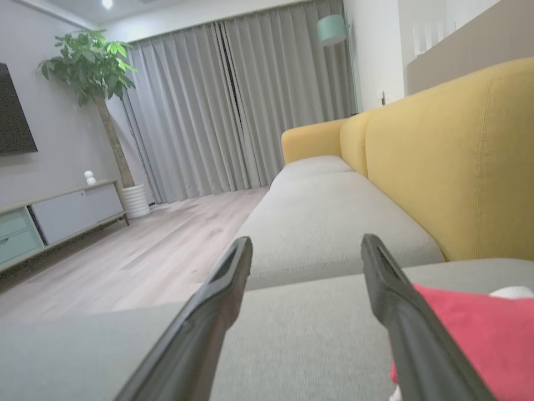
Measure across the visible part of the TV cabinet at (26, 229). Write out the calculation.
True span ≈ 36.1 cm
Endpoints: (17, 205), (37, 254)
Apparent span = √((37 - 17)² + (254 - 205)²) = 53 px
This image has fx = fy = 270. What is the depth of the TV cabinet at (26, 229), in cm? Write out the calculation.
Distance = focal length · true span / apparent span = 270 · 36.1 / 53 = 183.9 cm
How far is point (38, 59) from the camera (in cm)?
243.5
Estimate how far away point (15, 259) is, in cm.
174.3
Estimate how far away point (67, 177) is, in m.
2.567
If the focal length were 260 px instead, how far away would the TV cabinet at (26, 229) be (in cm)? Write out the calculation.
Distance = focal length · true span / apparent span = 260 · 36.1 / 53 = 177.1 cm
